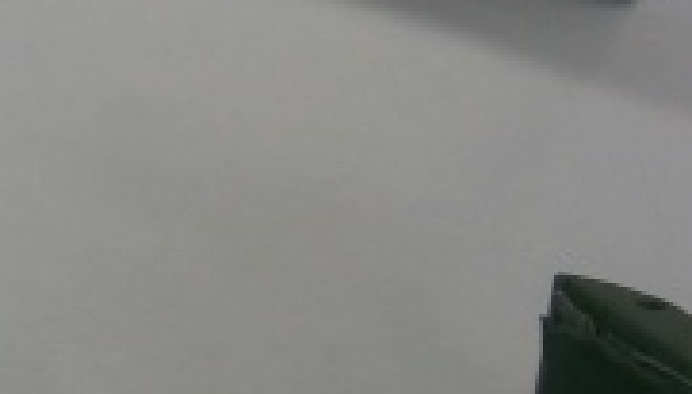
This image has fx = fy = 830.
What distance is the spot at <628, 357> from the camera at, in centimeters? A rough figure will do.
About 9cm.
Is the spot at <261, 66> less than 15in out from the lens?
Yes.
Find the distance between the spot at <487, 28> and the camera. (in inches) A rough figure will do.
About 10in.
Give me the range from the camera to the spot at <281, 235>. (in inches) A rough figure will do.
About 8in.
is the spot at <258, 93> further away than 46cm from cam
No.
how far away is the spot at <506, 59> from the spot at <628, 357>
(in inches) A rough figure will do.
About 7in.
